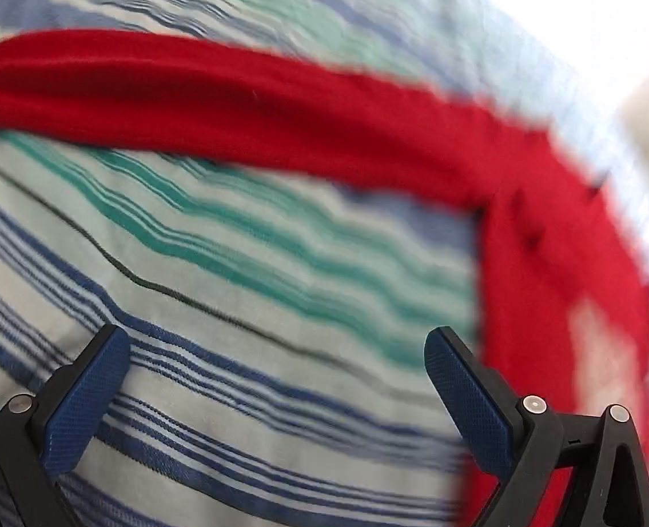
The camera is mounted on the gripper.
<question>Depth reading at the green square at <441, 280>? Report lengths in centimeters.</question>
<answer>No green square in this image.</answer>
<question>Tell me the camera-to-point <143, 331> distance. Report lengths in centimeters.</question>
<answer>10.4</answer>
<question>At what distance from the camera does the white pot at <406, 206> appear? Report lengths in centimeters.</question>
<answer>Not in view.</answer>
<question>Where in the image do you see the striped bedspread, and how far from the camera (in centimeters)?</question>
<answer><222, 282>, 12.4 centimetres</answer>
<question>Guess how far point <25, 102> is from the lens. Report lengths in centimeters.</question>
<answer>11.1</answer>
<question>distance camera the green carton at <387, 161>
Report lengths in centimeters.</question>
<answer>No green carton in this image.</answer>
